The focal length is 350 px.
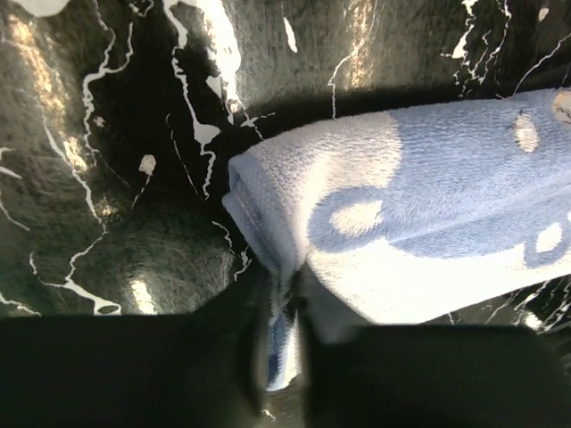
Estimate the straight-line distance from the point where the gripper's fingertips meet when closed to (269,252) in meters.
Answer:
0.03

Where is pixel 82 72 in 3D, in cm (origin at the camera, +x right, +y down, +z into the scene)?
(-5.4, -3.8, 9.1)

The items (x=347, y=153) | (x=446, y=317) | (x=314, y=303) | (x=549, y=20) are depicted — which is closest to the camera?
(x=314, y=303)

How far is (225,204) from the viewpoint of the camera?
122 millimetres

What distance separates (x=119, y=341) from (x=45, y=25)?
0.288ft

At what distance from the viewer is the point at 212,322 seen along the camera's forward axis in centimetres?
7.4

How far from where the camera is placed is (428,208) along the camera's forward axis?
13.6 centimetres

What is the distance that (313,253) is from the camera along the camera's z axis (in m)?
0.14

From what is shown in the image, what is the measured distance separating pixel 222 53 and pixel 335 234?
0.07 meters

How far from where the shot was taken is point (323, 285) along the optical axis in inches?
4.07

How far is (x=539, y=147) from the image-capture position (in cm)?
13.5

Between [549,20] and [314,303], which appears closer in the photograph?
[314,303]

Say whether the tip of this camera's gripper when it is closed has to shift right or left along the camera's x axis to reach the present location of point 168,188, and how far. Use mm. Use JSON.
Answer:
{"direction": "left", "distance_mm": 38}

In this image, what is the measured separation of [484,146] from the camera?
0.420ft

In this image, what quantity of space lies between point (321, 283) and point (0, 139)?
98mm

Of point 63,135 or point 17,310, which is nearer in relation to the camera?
point 63,135

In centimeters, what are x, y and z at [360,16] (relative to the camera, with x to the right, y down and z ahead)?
(2.3, -6.3, 10.8)

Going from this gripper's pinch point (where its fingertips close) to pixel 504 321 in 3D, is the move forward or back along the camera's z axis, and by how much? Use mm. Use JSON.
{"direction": "forward", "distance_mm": 143}

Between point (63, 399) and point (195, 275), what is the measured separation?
116 millimetres

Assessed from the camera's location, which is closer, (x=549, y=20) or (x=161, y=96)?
(x=161, y=96)

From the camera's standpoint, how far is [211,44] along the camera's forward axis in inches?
3.86

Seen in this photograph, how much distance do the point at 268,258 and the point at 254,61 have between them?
2.51 inches

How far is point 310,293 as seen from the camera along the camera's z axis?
0.10 metres

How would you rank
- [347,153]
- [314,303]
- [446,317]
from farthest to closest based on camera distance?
[446,317] → [347,153] → [314,303]

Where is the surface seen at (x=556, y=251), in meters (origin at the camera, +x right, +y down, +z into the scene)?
(0.160, 0.020, 0.204)

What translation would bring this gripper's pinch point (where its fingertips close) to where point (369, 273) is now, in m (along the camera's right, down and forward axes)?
(0.039, 0.006, 0.008)

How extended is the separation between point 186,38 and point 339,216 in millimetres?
75
